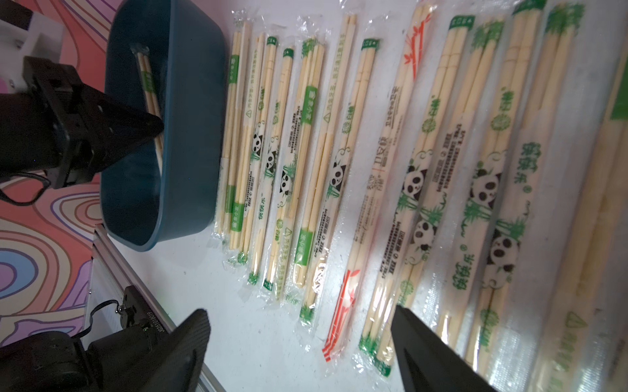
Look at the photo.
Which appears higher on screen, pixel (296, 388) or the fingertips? the fingertips
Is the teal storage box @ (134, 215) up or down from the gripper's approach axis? down
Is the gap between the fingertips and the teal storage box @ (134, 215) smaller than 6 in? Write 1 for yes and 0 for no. 0
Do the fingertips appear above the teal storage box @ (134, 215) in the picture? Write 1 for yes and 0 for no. 0
